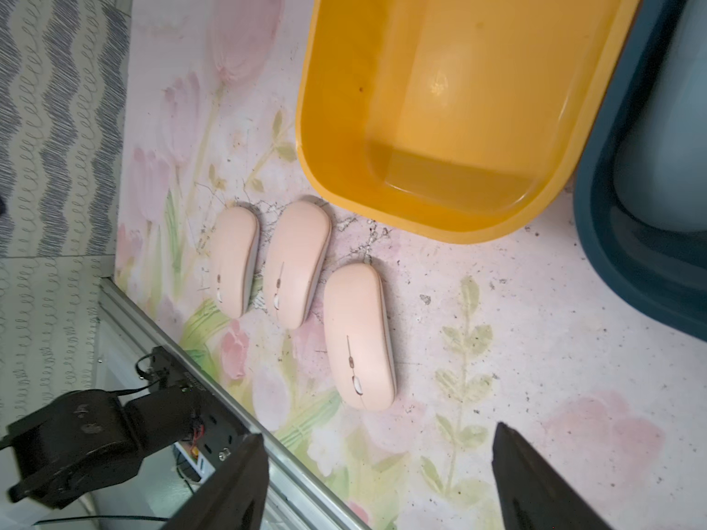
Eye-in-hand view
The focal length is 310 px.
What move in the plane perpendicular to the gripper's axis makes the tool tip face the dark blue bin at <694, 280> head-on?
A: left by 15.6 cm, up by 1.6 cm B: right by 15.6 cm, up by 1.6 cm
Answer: B: right by 15.6 cm, up by 1.6 cm
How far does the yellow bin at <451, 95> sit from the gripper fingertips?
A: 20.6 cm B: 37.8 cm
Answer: A: 20.6 cm
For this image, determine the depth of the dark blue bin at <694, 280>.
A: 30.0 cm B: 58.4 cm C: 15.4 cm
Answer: C: 15.4 cm
